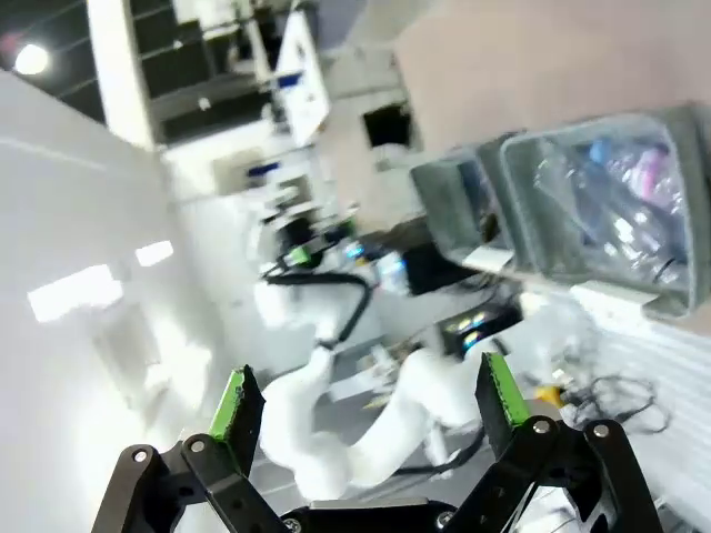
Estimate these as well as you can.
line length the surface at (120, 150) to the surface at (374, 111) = 2.82 meters.
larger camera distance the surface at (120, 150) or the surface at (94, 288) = The surface at (120, 150).
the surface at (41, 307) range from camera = 1.70 meters.
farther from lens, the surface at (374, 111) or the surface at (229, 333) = The surface at (229, 333).
